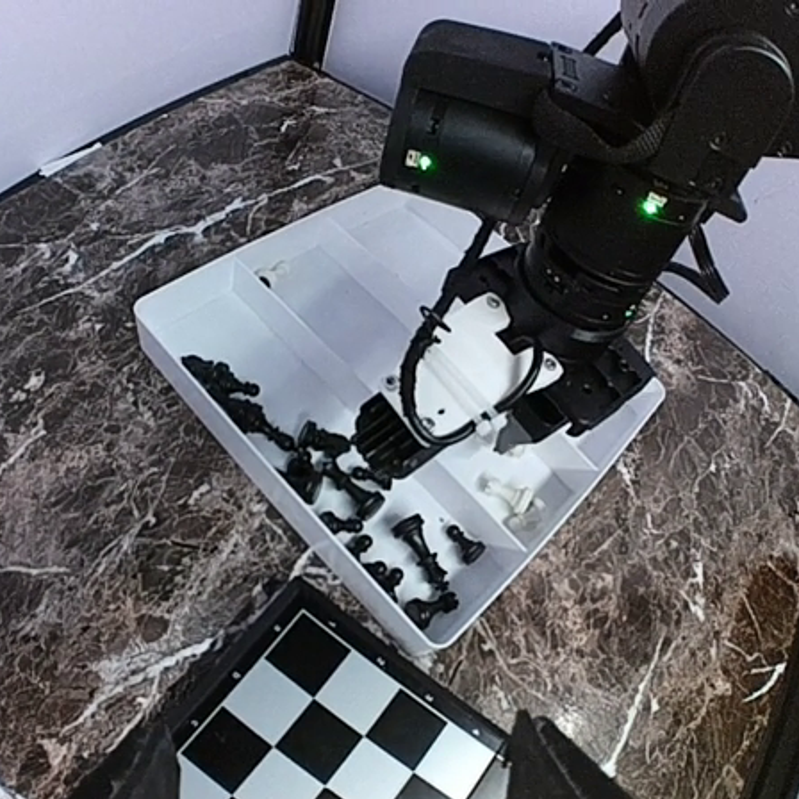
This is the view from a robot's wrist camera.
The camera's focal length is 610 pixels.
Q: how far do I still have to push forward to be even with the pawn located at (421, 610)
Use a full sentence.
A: In the pointing direction, the distance still to close between the jaws and the pawn located at (421, 610) is 191 mm.
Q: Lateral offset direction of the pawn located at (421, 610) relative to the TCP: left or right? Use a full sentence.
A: The lateral correction needed for the pawn located at (421, 610) is to the right.
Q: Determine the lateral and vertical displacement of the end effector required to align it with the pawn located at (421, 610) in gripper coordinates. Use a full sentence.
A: Aligning the claw with the pawn located at (421, 610) in the gripper frame takes 47 mm to the right and 132 mm down.
